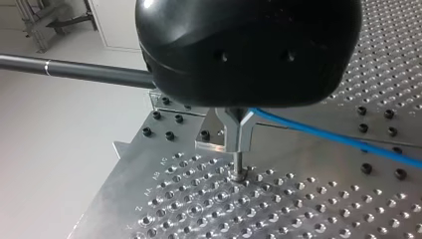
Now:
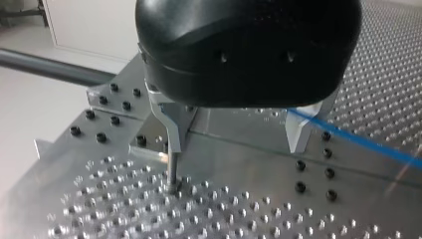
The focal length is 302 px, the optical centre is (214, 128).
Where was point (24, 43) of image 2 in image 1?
[79, 49]
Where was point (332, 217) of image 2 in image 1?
[403, 196]
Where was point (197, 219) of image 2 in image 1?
[267, 205]
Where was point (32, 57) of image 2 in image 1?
[97, 66]
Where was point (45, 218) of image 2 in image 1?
[134, 210]
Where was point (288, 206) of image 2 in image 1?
[355, 188]
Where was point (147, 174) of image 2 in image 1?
[215, 166]
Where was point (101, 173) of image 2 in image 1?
[174, 168]
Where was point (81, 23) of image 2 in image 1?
[127, 23]
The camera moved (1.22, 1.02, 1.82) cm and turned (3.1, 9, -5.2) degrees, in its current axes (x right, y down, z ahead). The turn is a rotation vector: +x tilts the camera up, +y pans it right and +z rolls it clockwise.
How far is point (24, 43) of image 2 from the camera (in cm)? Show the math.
Match in image 1: (79, 49)
Lens distortion: small
With the camera's turn undone = (79, 49) rotated by (-3.1, -9, 5.2) degrees = (28, 45)
Shift in x = 28 - 24 = 4 px, too small to triangulate
Estimated depth ≈ 175.6 cm
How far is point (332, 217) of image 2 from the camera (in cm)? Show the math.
Match in image 1: (403, 196)
Lens distortion: small
With the camera's turn undone = (403, 196) rotated by (-3.1, -9, 5.2) degrees = (338, 221)
Shift in x = 338 - 332 = 6 px, too small to triangulate
Estimated depth ≈ 28.8 cm
